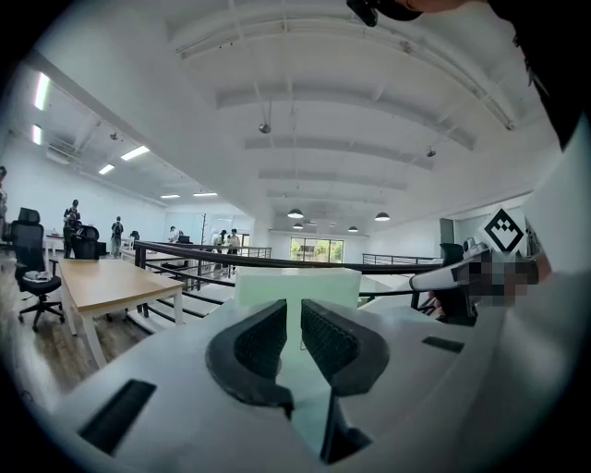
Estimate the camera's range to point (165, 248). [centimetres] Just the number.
112.5
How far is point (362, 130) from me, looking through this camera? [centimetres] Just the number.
260.0
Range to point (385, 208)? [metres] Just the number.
6.015
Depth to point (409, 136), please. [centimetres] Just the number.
231.6
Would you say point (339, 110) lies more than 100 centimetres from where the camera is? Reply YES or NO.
YES.
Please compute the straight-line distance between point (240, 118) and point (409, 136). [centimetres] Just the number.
390.3
